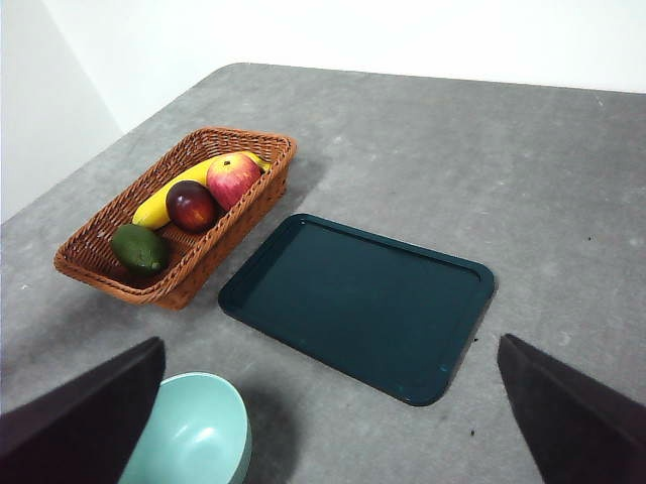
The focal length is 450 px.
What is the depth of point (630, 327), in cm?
39.8
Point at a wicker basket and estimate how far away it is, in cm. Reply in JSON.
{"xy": [260, 201], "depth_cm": 58.6}
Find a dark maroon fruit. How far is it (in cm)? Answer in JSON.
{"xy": [191, 206], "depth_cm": 56.5}
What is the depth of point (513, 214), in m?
0.521
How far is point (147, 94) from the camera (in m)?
1.193
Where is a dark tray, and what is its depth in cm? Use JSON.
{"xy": [358, 304], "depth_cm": 47.2}
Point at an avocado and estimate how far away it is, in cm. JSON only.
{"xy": [141, 248], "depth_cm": 54.5}
